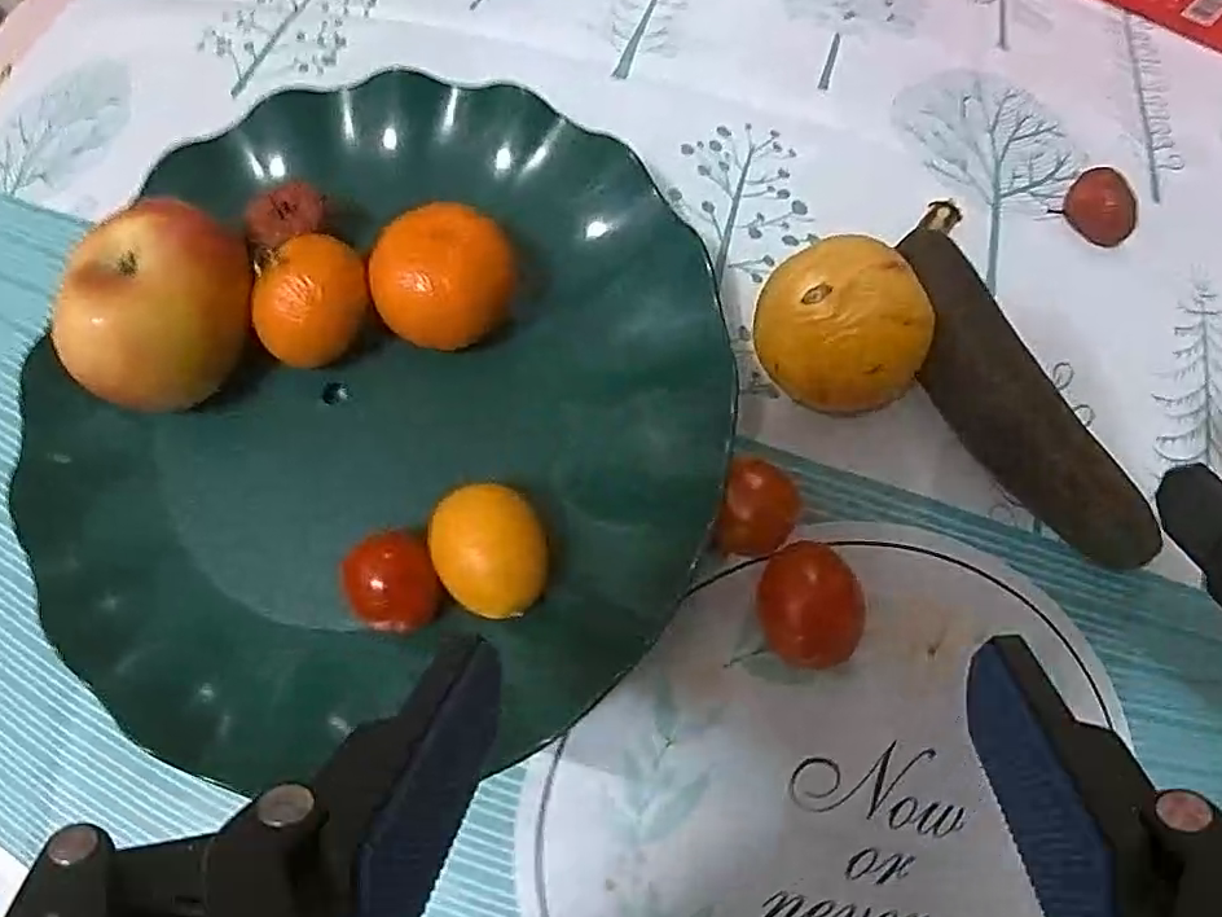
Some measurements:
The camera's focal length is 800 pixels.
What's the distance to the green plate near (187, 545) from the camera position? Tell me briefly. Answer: About 20.6 cm from the camera.
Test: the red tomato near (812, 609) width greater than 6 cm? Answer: no
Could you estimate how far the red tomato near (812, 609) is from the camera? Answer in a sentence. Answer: That's 21.3 cm.
